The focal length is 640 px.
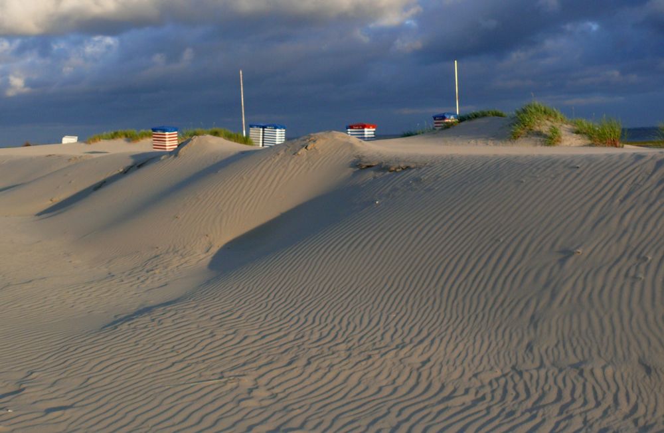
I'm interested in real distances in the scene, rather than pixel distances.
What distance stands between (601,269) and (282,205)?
660 centimetres

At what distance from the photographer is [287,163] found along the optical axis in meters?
12.9

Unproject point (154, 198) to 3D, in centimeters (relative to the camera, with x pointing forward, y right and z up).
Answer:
(1414, -392, 40)

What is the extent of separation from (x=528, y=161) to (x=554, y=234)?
2555mm

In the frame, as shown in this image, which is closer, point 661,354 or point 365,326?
point 661,354

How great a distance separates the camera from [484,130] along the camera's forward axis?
2067 cm

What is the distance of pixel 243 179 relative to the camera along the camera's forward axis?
12.7m

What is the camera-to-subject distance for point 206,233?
11.2 meters

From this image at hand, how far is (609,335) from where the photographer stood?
528 cm

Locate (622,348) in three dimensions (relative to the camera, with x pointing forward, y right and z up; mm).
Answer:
(5121, 2322, -1053)

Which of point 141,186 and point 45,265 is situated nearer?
point 45,265

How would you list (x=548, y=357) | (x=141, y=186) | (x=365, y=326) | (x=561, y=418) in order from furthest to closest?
(x=141, y=186)
(x=365, y=326)
(x=548, y=357)
(x=561, y=418)

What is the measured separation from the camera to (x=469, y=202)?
8320 millimetres

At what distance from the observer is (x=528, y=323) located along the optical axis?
573cm

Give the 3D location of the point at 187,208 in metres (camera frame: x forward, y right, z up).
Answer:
(12.25, -2.76, 0.15)

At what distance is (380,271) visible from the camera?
7512 mm

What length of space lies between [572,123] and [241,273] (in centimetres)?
1437

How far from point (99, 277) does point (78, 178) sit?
10908 mm

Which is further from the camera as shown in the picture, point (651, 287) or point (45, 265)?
point (45, 265)

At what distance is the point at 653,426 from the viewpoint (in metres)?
4.27

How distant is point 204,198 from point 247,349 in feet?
23.3

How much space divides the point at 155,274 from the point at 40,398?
4.63m

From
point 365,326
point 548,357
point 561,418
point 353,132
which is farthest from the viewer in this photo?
point 353,132
